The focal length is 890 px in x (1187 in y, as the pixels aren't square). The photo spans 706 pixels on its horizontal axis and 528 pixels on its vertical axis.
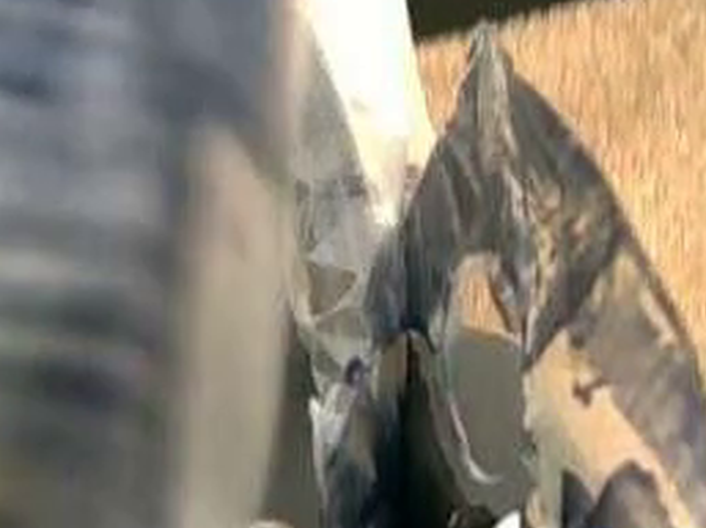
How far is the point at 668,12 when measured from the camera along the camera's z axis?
1.652ft

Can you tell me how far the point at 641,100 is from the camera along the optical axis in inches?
19.00

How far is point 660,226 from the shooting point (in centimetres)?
44.9

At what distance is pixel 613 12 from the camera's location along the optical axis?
0.508 meters
